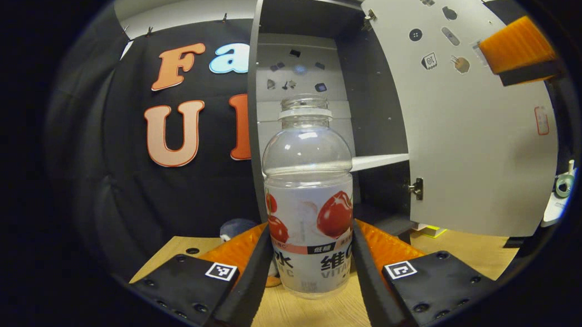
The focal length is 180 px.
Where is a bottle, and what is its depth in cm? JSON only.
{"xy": [308, 152], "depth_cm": 11.1}
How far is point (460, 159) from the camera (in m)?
0.204
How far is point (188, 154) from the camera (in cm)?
53.9
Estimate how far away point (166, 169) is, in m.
0.509
